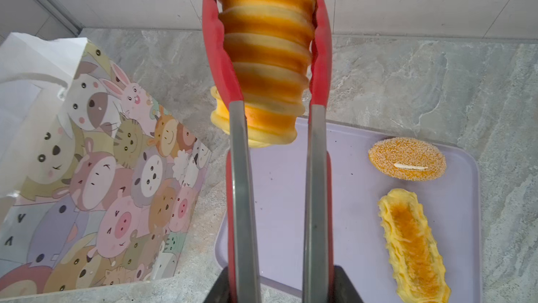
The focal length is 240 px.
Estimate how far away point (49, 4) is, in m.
0.639
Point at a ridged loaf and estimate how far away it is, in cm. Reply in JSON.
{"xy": [267, 31], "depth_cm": 11.4}
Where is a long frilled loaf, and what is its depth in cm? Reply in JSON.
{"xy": [413, 249], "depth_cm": 32.4}
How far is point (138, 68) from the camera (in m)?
0.589
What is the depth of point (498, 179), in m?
0.384
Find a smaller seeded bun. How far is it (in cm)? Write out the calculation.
Location: (407, 158)
Endpoints: (404, 179), (410, 138)
Apparent size = sqrt((410 - 404)**2 + (179 - 138)**2) = 41 px
Physical size ~ 6.0 cm
Distance = focal length * physical size / apparent size = 240 * 6.0 / 41 = 35.1 cm
